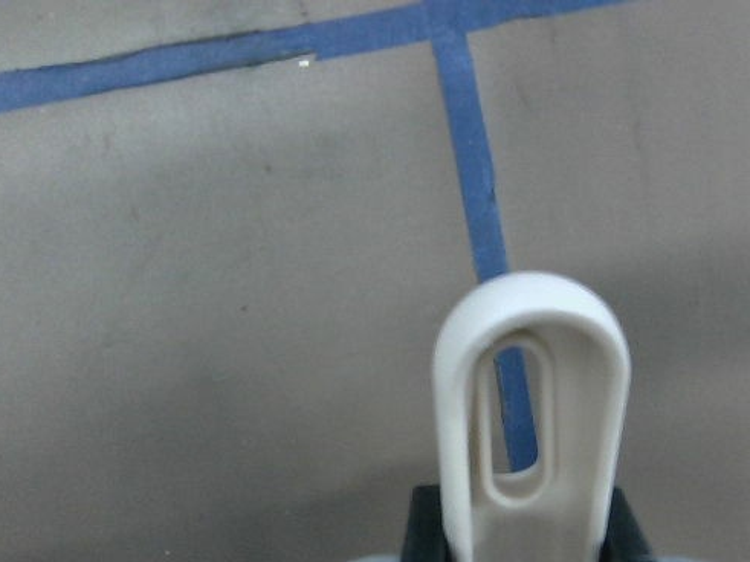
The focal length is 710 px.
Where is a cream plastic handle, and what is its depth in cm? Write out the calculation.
Pixel: (523, 530)
Edge pixels: (443, 502), (608, 502)
Size in the image = 608 - 443 = 165 px
Real size ≈ 3.2 cm
Distance = focal length × real size / size in the image = 710 × 3.2 / 165 = 13.8 cm
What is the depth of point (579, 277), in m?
0.214
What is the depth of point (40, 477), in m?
0.214
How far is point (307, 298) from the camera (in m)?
0.210
